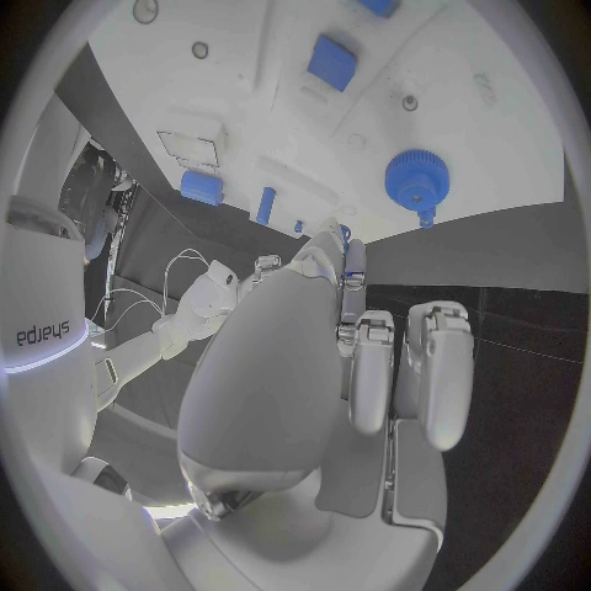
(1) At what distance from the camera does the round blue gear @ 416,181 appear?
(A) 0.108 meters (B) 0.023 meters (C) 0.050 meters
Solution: A
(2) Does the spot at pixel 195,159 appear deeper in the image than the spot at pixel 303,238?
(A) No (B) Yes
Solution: A
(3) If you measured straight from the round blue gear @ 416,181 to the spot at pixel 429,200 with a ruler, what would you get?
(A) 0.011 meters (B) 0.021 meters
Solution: B
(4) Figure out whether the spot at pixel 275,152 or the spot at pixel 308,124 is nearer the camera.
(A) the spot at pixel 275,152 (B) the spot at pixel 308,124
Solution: B
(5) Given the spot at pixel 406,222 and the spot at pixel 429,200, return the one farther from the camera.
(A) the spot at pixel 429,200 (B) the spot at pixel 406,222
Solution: B
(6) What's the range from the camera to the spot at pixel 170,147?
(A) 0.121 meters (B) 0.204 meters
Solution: A
